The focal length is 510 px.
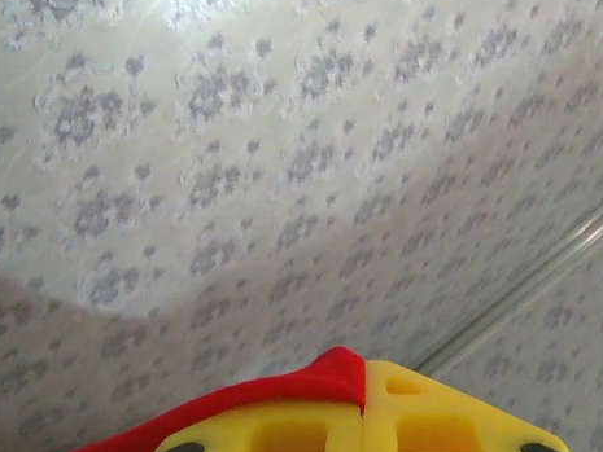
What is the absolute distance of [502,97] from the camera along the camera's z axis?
0.51 m

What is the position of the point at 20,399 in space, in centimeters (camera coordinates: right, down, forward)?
(-26.7, 16.5, 52.0)

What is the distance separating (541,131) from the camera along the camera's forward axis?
0.58 m

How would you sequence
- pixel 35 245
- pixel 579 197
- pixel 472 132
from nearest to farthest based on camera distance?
pixel 35 245 → pixel 472 132 → pixel 579 197

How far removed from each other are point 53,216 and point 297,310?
1.018 ft

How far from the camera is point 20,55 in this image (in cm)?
30.2

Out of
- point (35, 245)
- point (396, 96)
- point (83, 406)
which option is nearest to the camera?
point (35, 245)

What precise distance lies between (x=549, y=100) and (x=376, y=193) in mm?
228

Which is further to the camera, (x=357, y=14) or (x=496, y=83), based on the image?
(x=496, y=83)

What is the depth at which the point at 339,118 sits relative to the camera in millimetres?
435

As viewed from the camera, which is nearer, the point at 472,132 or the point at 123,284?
the point at 123,284

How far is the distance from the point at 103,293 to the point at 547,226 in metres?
0.63

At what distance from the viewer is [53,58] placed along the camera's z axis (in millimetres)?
310

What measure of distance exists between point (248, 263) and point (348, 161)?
0.474 feet

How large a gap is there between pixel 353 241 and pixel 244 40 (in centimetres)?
28.1

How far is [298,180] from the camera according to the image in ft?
1.53

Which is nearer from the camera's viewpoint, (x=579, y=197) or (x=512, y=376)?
(x=579, y=197)

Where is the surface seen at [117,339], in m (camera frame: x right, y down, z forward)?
(-0.178, 0.110, 0.519)

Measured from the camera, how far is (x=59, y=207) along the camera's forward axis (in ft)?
1.26

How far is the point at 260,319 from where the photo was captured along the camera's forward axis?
600 millimetres

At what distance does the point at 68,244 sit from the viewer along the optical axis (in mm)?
412

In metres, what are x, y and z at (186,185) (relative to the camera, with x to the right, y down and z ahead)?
(-0.092, -0.033, 0.419)

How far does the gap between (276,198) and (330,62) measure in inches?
5.41
